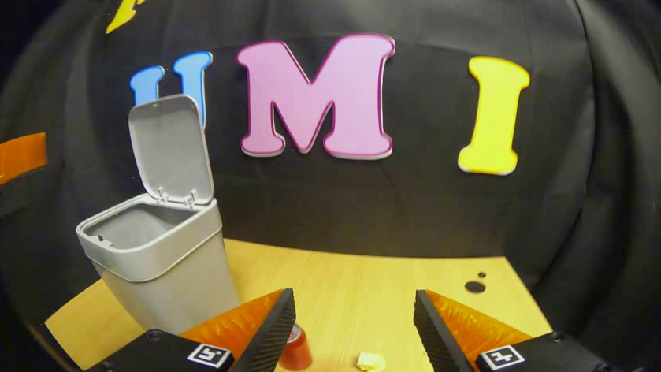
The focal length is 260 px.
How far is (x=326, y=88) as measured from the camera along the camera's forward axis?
1.589ft

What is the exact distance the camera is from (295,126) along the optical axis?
528 mm

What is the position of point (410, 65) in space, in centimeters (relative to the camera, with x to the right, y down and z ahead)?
(15.8, -28.3, 44.2)

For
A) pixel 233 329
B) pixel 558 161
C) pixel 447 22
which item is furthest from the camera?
pixel 558 161

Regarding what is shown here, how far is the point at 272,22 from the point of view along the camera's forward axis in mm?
447

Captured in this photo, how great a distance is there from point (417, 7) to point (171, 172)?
0.615 metres

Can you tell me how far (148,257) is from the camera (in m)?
0.227

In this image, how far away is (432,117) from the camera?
1.564ft

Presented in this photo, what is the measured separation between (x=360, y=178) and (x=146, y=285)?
0.475 metres

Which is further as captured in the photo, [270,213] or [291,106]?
[270,213]

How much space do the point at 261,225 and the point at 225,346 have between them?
2.036 ft

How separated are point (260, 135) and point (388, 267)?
1.611 feet

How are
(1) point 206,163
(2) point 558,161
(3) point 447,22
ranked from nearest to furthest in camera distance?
(1) point 206,163
(3) point 447,22
(2) point 558,161

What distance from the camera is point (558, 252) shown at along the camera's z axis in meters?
0.532

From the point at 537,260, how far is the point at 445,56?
726 millimetres

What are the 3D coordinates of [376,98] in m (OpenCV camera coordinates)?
(0.092, -0.201, 0.477)

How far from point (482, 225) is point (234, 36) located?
81.5 cm

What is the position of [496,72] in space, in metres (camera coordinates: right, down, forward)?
(0.358, -0.290, 0.409)

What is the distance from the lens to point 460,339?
7.7cm

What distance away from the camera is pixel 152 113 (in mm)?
323

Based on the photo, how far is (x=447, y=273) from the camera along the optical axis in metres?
0.574

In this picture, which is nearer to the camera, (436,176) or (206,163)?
(206,163)

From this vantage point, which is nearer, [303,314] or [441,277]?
[303,314]
